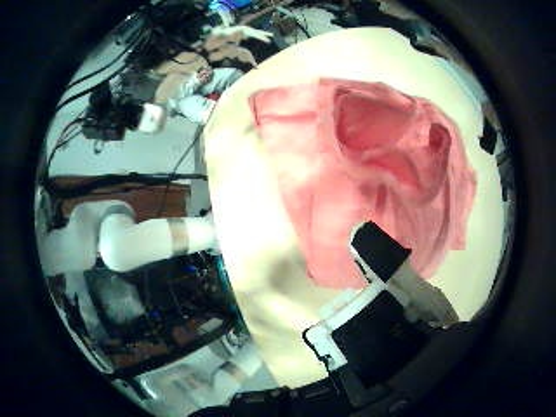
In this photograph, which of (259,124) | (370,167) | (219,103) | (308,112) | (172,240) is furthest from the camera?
(219,103)

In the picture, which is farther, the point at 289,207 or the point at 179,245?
the point at 179,245

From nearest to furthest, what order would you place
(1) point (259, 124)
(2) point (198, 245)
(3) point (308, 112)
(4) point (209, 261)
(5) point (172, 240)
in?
(3) point (308, 112), (1) point (259, 124), (5) point (172, 240), (2) point (198, 245), (4) point (209, 261)

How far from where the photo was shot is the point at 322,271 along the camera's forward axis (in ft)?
0.483

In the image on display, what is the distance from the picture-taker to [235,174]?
289 mm

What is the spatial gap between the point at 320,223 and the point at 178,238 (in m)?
0.293

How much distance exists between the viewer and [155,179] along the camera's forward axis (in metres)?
0.241

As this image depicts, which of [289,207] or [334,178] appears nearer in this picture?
[334,178]

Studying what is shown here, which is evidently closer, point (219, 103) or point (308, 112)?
point (308, 112)

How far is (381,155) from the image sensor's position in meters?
0.122

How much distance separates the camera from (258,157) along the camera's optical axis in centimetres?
25.7

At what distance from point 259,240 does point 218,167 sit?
0.723 feet

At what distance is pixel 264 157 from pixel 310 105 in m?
0.128

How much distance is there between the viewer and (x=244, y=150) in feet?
0.909

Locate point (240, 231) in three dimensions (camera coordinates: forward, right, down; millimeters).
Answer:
(278, -73, 59)

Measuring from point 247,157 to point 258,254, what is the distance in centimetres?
20.6

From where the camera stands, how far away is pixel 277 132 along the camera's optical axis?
0.185m

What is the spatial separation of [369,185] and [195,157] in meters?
2.164

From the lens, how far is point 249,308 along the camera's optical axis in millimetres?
268

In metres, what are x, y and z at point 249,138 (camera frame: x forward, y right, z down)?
(0.271, -0.055, -0.149)

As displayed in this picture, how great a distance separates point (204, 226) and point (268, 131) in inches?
10.76

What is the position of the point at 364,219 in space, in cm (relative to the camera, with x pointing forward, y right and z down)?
(12.4, 9.7, 1.6)

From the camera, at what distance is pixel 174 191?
136.4 cm
